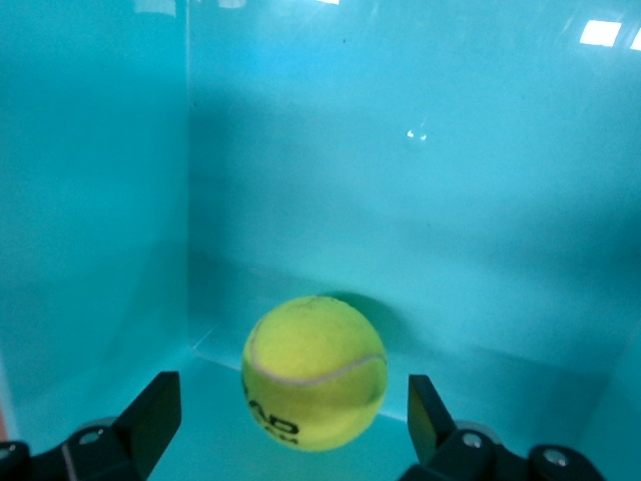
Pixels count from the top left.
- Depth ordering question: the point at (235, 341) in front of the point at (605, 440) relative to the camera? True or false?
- false
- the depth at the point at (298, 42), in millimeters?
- around 161 mm
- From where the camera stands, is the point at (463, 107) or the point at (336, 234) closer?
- the point at (463, 107)
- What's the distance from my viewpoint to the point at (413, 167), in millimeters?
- around 167 mm
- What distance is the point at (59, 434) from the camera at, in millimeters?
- around 164 mm
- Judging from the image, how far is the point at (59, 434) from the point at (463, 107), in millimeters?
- around 217 mm
